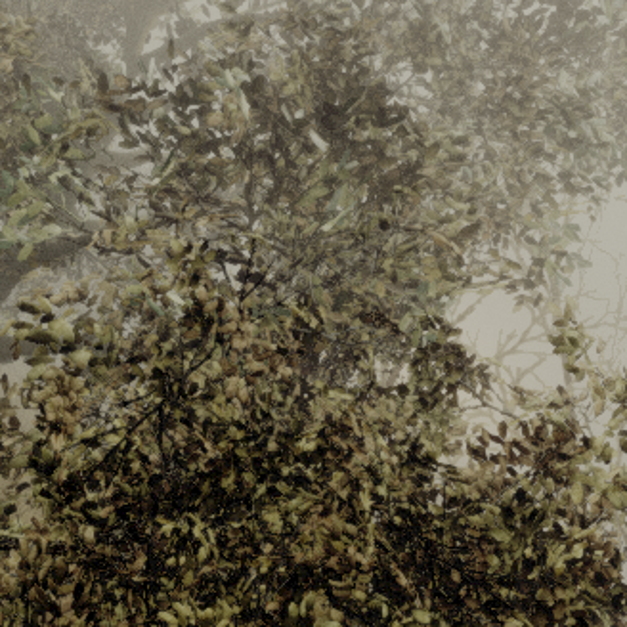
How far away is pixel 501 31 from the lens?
595 centimetres

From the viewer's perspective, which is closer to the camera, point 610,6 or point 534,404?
point 534,404

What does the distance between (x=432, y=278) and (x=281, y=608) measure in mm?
2656

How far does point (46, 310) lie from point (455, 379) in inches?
99.3

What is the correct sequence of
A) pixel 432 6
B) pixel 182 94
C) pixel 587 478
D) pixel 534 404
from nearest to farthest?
pixel 587 478 → pixel 534 404 → pixel 182 94 → pixel 432 6

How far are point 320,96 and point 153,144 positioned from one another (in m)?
1.51

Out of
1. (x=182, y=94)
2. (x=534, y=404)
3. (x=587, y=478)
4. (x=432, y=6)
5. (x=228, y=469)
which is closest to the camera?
(x=228, y=469)

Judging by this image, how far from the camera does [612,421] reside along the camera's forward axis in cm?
278

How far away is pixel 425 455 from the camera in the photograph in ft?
9.68

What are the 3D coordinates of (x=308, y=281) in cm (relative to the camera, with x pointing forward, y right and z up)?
(493, -6, 28)

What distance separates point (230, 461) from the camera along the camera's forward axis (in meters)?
2.51

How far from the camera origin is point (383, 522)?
3596 mm

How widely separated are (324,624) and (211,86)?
3.55m

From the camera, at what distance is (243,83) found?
438cm

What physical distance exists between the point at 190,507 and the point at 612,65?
19.0ft

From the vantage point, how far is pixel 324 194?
15.9 feet

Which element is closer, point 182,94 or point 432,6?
point 182,94

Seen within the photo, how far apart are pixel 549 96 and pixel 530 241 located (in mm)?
1608

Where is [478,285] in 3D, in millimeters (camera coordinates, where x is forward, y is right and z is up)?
(5103, 1295, 262)

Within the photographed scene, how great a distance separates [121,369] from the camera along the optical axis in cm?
440

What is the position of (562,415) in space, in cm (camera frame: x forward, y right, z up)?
(275, 100, -39)

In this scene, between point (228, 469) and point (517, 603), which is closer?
point (228, 469)

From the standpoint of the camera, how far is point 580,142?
5.67 metres
